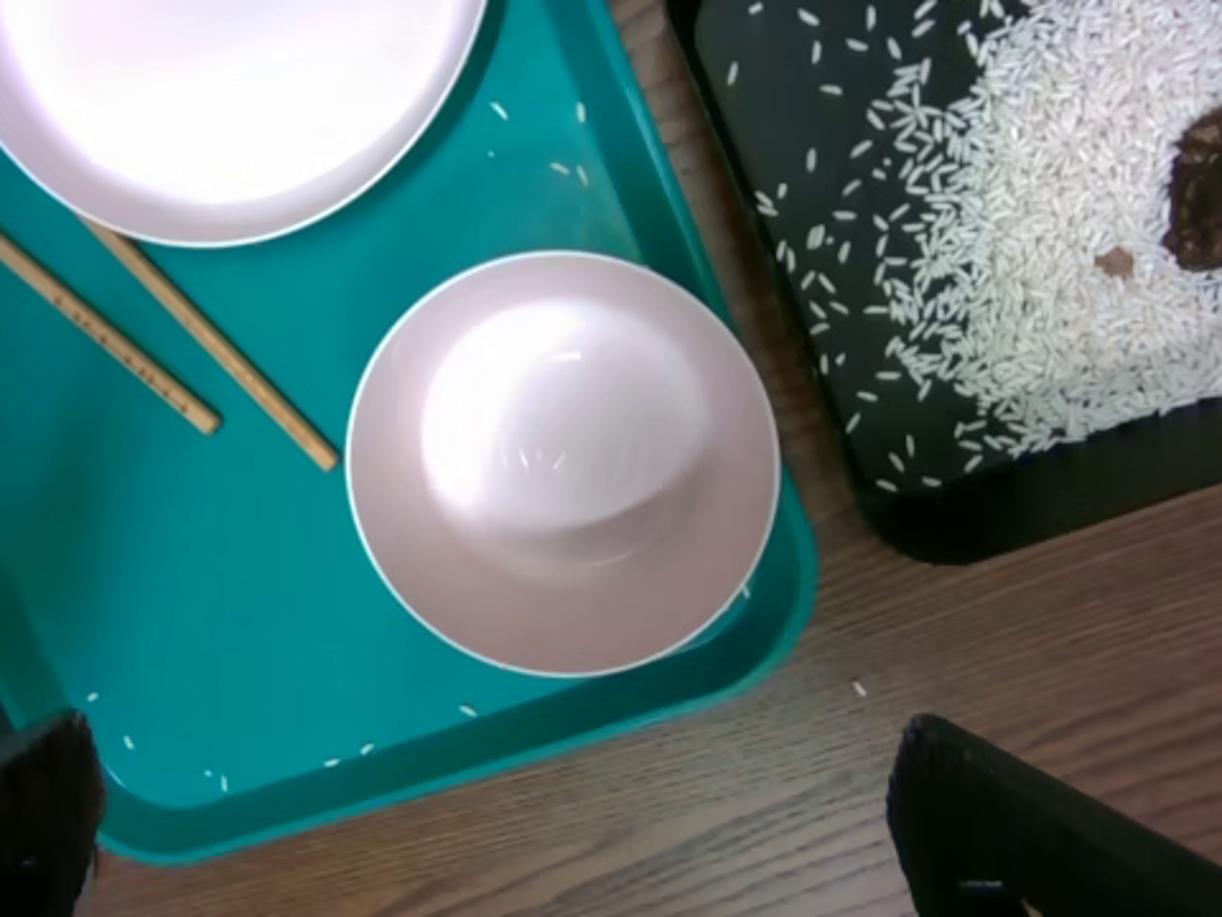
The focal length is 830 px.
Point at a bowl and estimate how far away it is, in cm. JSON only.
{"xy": [563, 459], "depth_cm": 27.4}
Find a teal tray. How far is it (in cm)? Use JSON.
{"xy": [174, 602], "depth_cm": 31.5}
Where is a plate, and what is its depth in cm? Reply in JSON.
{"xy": [207, 115], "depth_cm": 27.4}
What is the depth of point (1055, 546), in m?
0.257
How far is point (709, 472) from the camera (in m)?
0.255
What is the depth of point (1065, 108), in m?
0.230
